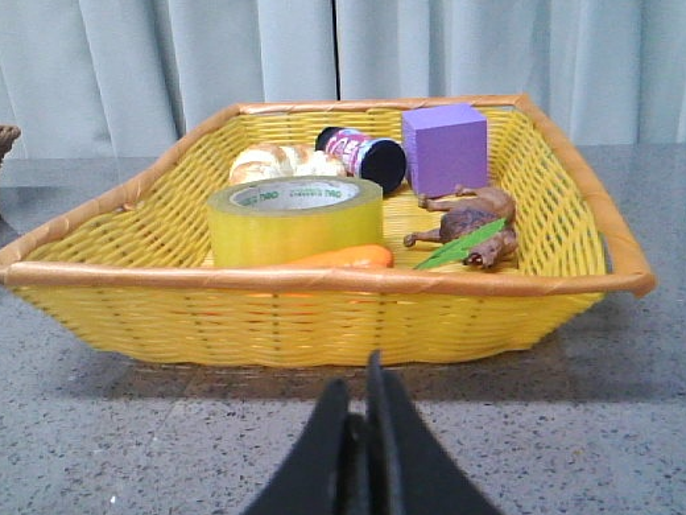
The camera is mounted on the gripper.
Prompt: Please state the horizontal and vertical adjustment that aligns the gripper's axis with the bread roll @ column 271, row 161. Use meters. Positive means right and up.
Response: -0.068, -0.044

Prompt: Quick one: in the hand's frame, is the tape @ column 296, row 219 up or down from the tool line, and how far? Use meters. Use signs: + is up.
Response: -0.040

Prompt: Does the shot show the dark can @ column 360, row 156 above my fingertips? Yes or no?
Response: Yes

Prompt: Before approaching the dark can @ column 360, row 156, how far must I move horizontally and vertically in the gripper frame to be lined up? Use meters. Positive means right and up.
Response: 0.002, -0.043

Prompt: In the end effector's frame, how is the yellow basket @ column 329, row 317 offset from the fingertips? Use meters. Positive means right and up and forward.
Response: -0.014, -0.057, 0.157

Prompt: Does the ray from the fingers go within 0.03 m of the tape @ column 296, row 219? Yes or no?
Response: No

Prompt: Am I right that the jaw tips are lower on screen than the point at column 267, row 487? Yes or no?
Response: No

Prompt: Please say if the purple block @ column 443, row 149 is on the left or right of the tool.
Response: right

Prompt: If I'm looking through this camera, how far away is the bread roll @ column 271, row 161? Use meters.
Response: 0.510

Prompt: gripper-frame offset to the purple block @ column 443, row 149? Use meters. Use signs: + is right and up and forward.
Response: 0.068, -0.037, 0.415

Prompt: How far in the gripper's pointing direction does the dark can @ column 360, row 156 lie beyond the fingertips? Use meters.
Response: 0.420

